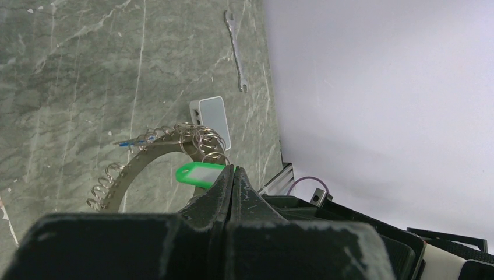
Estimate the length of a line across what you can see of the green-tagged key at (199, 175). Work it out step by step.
Actual span ≈ 1.7 cm
Edges: (198, 186), (201, 162)
Apparent span = √((201 - 198)² + (186 - 162)²) = 24 px
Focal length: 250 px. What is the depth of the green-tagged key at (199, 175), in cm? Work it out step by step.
Distance = focal length · actual span / apparent span = 250 · 1.7 / 24 = 17.7 cm
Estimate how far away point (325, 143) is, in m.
0.734
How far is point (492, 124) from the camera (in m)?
0.534
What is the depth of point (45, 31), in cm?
26.1
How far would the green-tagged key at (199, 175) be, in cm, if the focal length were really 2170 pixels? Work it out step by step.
Distance = focal length · actual span / apparent span = 2170 · 1.7 / 24 = 153.7 cm
